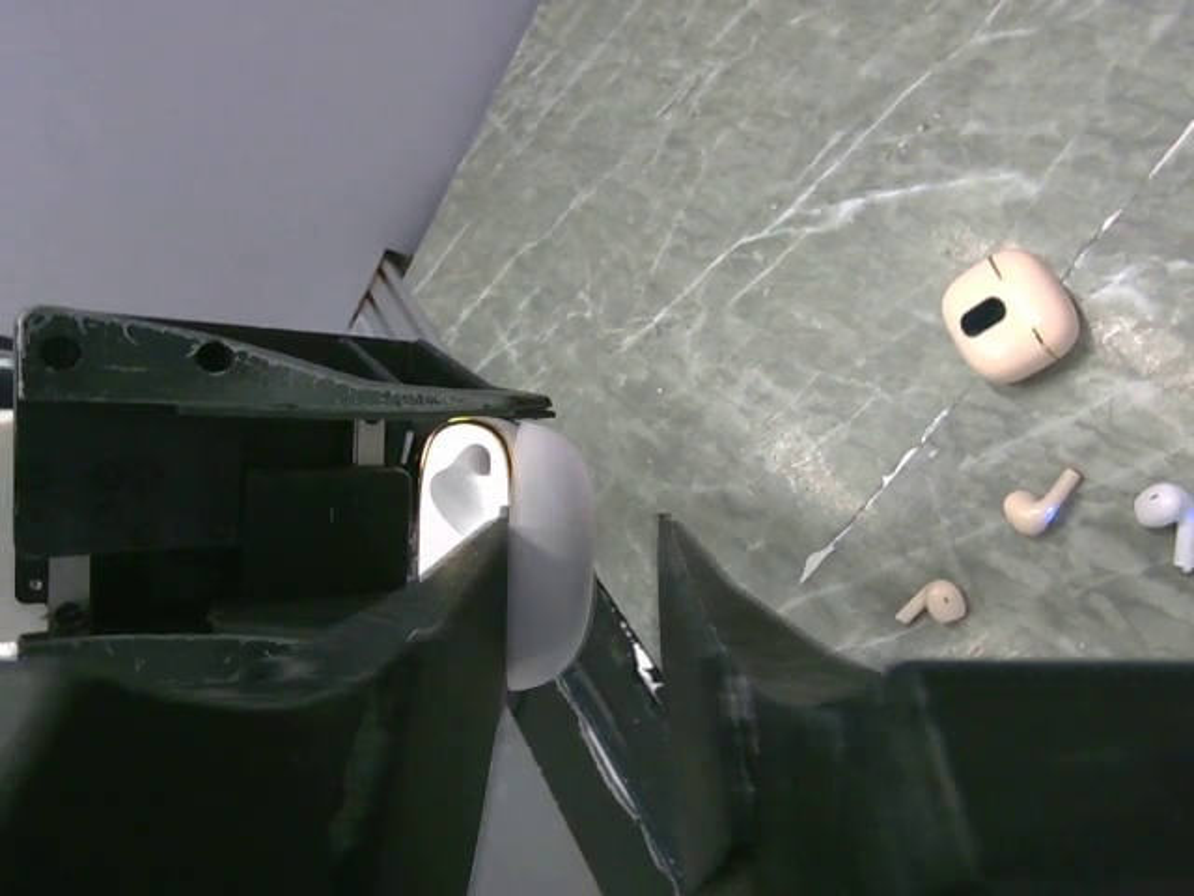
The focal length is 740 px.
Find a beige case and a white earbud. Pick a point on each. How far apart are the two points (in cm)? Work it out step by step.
Beige case: pixel (1010, 312), depth ≈ 29.6 cm
White earbud: pixel (1163, 504), depth ≈ 26.2 cm
Gap across the image ≈ 8.4 cm
Depth gap = 29.6 − 26.2 = 3.4 cm
Total distance = √(gap across the image² + depth gap²) = √(8.4² + 3.4²) = 9.1 cm
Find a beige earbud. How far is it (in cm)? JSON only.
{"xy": [1030, 514], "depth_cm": 29.1}
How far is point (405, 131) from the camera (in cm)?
66.5
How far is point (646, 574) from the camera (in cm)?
44.3
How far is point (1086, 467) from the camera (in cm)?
29.0
